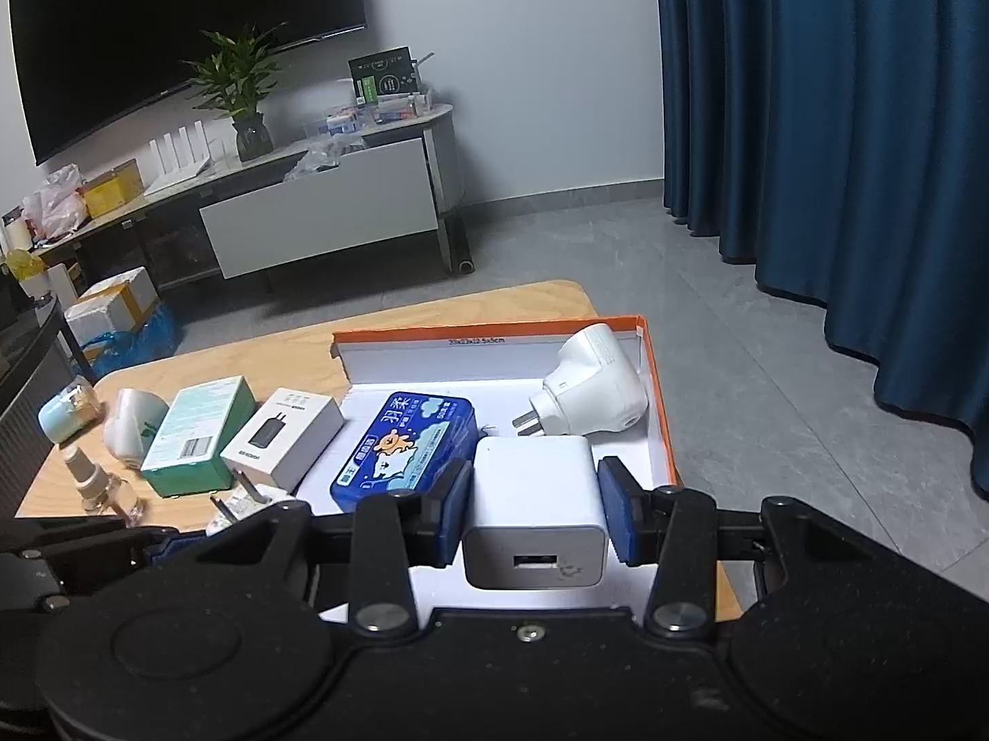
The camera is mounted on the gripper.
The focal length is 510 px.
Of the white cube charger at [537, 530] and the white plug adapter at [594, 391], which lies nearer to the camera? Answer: white cube charger
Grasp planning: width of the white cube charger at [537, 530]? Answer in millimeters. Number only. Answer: 31
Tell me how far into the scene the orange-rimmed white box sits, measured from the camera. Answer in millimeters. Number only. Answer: 356
